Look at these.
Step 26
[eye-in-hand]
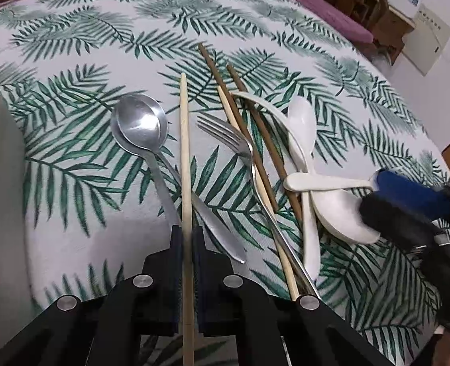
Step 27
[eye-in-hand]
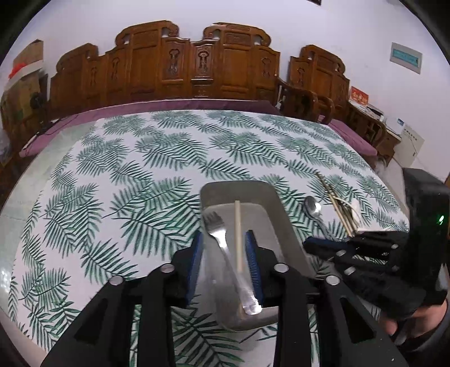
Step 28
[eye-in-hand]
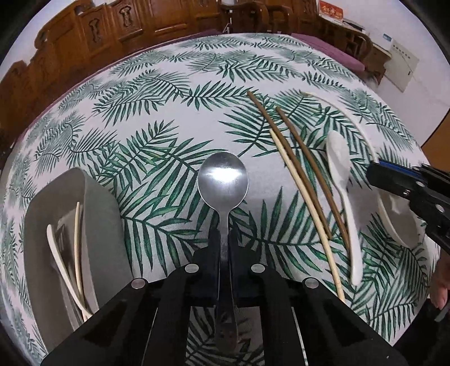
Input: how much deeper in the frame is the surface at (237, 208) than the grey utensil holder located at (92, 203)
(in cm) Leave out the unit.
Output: 4.2
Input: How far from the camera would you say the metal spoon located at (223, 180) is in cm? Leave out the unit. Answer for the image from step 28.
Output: 14.2
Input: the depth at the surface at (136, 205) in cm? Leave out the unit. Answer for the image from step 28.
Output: 15.1
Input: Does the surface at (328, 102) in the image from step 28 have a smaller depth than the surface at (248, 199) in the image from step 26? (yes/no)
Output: No
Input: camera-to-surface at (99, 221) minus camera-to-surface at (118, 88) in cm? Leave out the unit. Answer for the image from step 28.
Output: -15.7
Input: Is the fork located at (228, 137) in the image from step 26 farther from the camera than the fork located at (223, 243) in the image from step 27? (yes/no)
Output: No
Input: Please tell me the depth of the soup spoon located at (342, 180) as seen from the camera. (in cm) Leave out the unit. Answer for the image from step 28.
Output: 14.8
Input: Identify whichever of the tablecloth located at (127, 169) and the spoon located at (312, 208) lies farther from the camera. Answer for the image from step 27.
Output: tablecloth
